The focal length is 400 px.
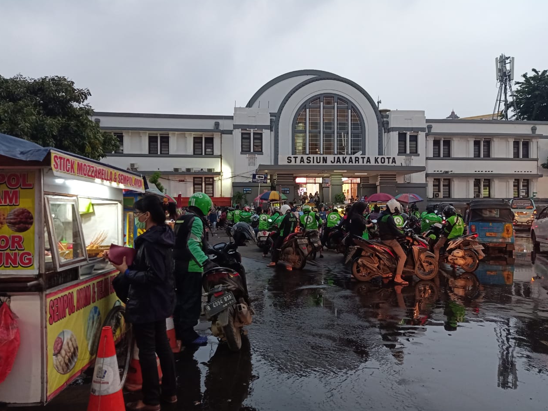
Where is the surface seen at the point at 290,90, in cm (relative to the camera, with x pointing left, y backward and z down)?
(-139, -3476, -996)

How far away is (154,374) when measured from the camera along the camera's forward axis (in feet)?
11.1

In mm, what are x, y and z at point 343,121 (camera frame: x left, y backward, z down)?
(-5618, -32567, -6776)

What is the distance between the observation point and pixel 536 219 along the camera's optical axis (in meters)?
13.9

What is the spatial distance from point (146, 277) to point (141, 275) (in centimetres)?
5

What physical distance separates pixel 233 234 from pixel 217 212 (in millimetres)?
20254

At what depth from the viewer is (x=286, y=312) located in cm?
647

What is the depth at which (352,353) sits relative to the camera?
184 inches

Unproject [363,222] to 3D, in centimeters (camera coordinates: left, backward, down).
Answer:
(-223, -1000, 43)

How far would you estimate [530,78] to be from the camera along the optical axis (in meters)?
46.0

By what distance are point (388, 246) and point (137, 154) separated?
88.0 feet

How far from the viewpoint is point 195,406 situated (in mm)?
3487

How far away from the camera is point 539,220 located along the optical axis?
1340cm

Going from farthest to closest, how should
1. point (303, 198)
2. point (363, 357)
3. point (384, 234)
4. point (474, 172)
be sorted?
1. point (474, 172)
2. point (303, 198)
3. point (384, 234)
4. point (363, 357)

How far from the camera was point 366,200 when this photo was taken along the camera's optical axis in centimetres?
2325

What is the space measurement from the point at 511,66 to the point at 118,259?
172ft

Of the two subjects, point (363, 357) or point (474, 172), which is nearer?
point (363, 357)

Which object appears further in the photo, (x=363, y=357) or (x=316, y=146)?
(x=316, y=146)

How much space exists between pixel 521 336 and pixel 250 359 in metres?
3.56

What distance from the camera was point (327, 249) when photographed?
15.2m

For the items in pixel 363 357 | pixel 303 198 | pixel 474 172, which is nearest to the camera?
pixel 363 357

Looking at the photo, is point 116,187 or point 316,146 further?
point 316,146

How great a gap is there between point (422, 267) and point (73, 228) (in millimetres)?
7328
